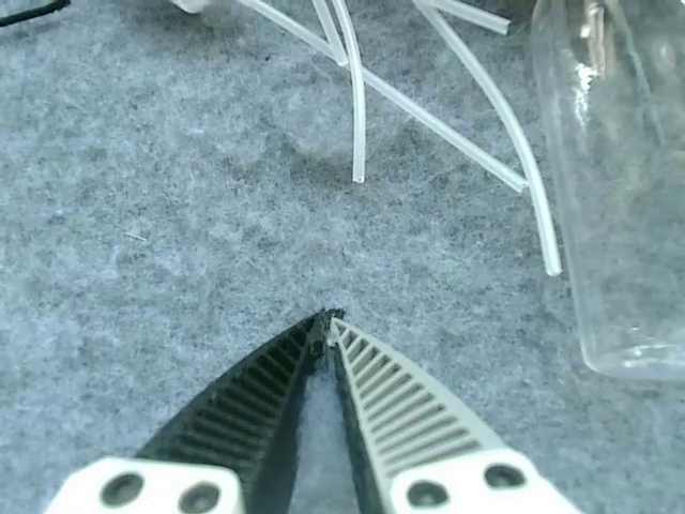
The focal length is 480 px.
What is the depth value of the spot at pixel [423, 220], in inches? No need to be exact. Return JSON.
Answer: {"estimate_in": 5}
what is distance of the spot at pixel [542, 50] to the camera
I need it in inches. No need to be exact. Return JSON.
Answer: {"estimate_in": 5}
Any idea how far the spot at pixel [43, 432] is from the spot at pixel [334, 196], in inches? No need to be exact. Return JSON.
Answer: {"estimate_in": 4}
